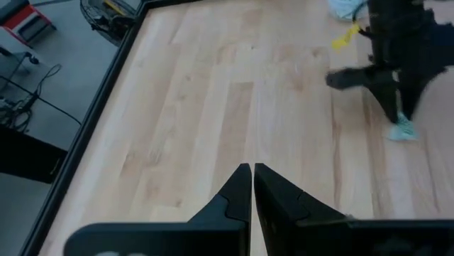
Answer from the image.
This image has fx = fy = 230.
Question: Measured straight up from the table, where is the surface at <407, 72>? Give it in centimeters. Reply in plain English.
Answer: Its height is 7.8cm.

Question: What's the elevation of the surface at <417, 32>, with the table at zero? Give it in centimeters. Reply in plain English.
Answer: Its height is 12.2cm.

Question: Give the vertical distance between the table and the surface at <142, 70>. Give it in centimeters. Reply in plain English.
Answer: Its height is 0.0cm.

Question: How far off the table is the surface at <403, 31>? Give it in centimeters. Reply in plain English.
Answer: It's 12.2cm up.

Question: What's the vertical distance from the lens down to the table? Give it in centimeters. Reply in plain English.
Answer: It's 35.4cm up.

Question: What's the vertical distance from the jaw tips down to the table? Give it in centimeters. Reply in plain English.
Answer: I'd estimate 25.0cm.

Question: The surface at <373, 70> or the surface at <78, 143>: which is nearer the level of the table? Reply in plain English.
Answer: It's the surface at <78, 143>.

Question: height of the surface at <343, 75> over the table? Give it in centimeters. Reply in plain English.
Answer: It's 9.1cm up.

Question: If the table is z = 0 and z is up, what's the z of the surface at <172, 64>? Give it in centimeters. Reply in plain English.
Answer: It's 0.0cm up.

